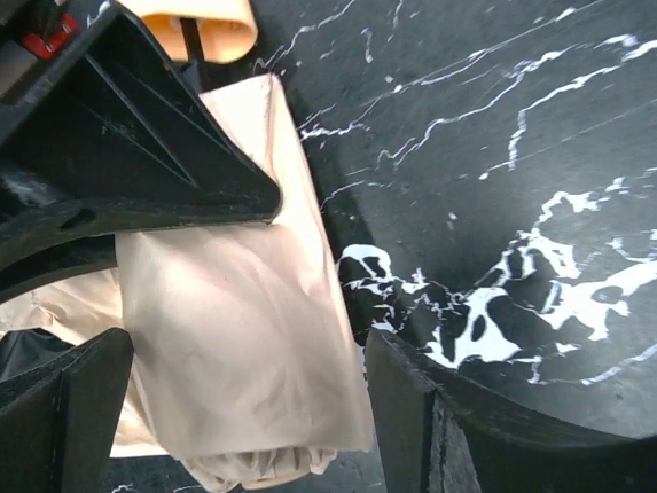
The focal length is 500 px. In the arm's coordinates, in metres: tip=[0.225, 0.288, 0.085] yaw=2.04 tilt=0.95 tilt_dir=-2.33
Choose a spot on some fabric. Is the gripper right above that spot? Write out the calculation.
Fabric: at (221, 295)
Where the gripper would land: (245, 339)
Offset right in the picture ~ -0.006 m
Offset up in the picture ~ 0.013 m
Picture right, in the arm's axes = (cos(yaw), sin(yaw)) = (cos(2.04), sin(2.04)) = (-0.452, 0.892)
Picture up, in the arm's axes = (-sin(yaw), cos(yaw)) = (-0.892, -0.452)
Move = offset right * picture right + offset up * picture up = -0.006 * (-0.452, 0.892) + 0.013 * (-0.892, -0.452) = (-0.009, -0.011) m
Target = tip + move = (0.225, 0.288) + (-0.009, -0.011) = (0.216, 0.277) m
Length of the move = sqrt((-0.009)**2 + (-0.011)**2) = 0.014 m
Lined up (within 0.02 m)? 0.014 < 0.02, so yes
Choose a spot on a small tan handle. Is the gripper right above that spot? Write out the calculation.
Small tan handle: at (228, 39)
Where the gripper would land: (245, 339)
Offset right in the picture ~ -0.036 m
Offset up in the picture ~ 0.121 m
Picture right, in the arm's axes = (cos(yaw), sin(yaw)) = (cos(2.04), sin(2.04)) = (-0.452, 0.892)
Picture up, in the arm's axes = (-sin(yaw), cos(yaw)) = (-0.892, -0.452)
Move = offset right * picture right + offset up * picture up = -0.036 * (-0.452, 0.892) + 0.121 * (-0.892, -0.452) = (-0.092, -0.087) m
Target = tip + move = (0.225, 0.288) + (-0.092, -0.087) = (0.133, 0.201) m
Length of the move = sqrt((-0.092)**2 + (-0.087)**2) = 0.127 m
Lined up (within 0.02 m)? 0.127 >= 0.02, so no
